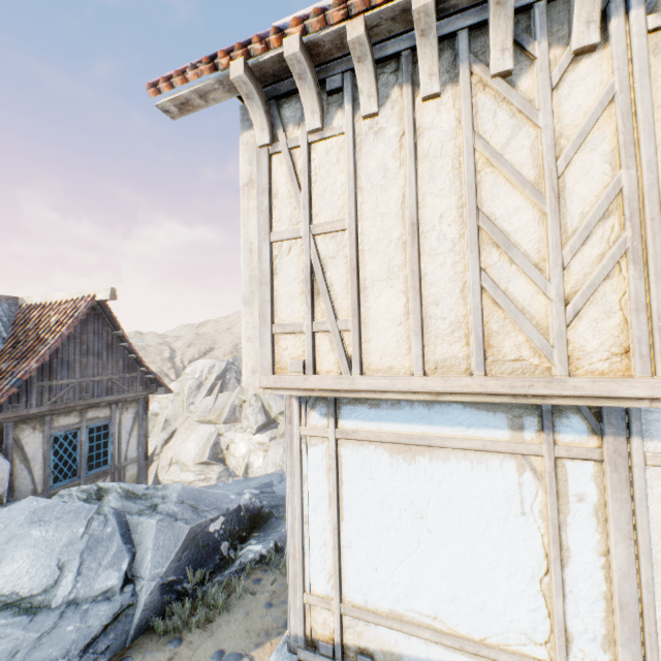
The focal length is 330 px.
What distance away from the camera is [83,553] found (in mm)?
5645

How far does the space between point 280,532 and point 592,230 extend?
7949 mm

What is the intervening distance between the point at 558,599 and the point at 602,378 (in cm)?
198

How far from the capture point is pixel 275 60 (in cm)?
293

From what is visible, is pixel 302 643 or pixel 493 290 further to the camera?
pixel 302 643

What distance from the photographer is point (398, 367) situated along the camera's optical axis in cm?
276

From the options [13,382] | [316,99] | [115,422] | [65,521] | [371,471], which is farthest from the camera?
[115,422]

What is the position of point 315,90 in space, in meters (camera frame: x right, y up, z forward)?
(-0.13, 2.14, 2.95)

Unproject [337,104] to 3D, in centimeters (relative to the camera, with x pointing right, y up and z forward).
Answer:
(6, 209, 307)

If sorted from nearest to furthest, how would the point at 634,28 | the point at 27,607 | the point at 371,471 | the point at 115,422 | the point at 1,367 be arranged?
the point at 634,28 < the point at 371,471 < the point at 27,607 < the point at 1,367 < the point at 115,422

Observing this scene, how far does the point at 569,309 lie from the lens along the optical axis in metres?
2.29

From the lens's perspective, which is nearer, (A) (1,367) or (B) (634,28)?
(B) (634,28)

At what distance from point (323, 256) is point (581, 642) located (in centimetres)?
387

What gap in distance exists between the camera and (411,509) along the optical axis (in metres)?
3.24

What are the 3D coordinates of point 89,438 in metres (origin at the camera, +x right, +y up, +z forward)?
(-6.53, -2.92, 8.95)

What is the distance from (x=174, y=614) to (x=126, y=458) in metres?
5.73

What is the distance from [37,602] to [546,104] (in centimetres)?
882

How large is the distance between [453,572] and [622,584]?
1263 millimetres

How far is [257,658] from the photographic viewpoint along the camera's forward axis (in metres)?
4.70

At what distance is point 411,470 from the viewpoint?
3.26 metres

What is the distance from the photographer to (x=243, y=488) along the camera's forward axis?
387 inches

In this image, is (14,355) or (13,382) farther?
(14,355)

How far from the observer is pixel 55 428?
816 centimetres
